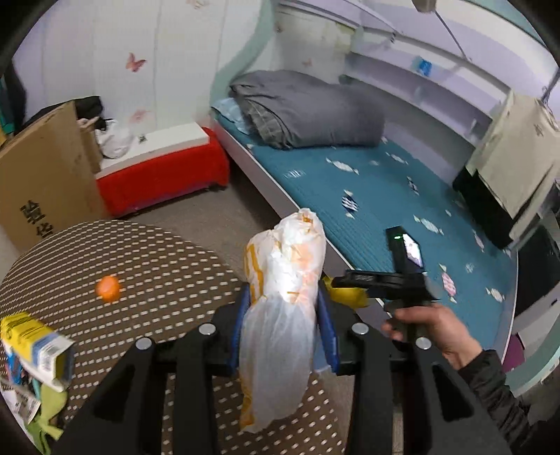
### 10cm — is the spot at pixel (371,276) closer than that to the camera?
No

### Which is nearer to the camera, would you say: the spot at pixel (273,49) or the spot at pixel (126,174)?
The spot at pixel (126,174)

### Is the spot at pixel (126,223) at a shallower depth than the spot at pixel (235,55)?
Yes

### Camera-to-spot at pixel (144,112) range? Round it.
Approx. 98cm

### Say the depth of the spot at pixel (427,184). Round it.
Approx. 108cm

